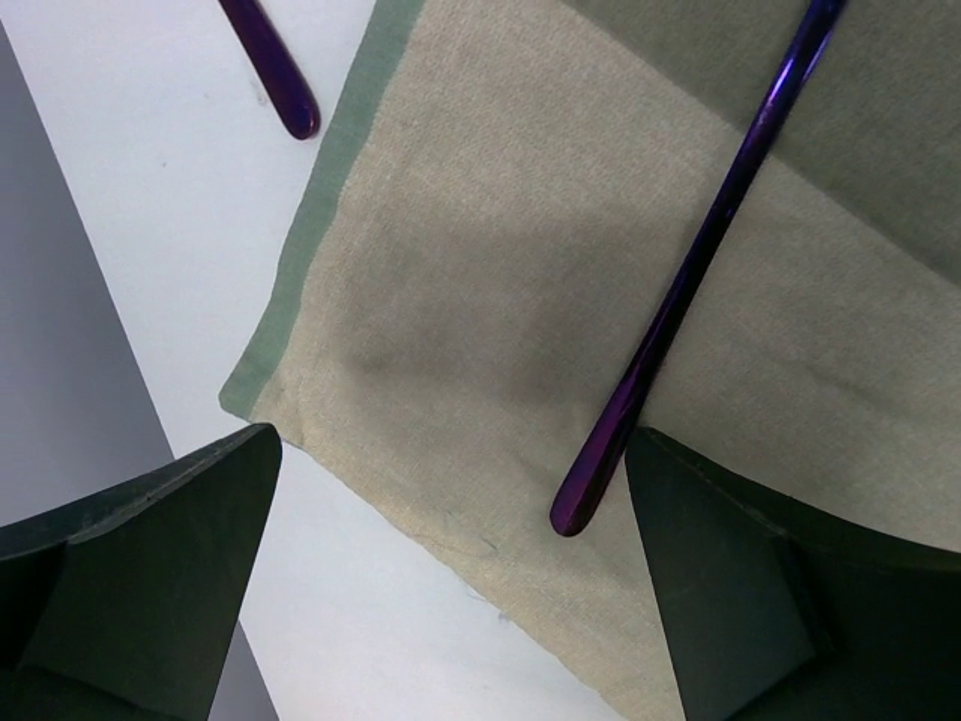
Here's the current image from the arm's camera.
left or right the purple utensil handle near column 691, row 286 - right
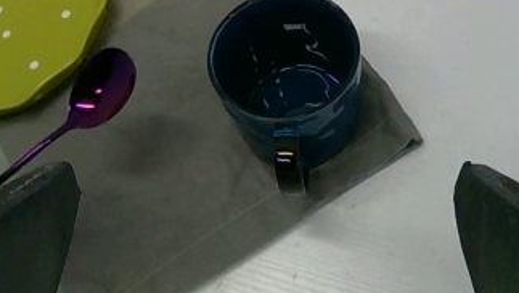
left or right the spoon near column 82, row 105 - left
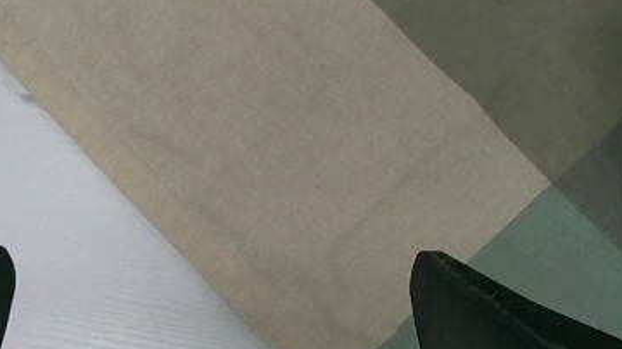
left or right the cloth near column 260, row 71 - right
